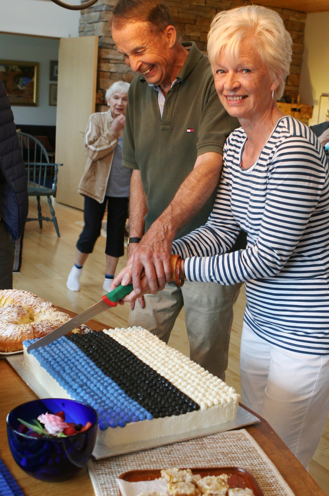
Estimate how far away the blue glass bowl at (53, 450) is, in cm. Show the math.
Edges: (7, 434), (96, 434)
Real size ≈ 12.9 cm
Size in pixels = 96 - 7 = 89 px
Focal length ≈ 480 px
Distance = focal length × real size / size in pixels = 480 × 12.9 / 89 = 69.6 cm
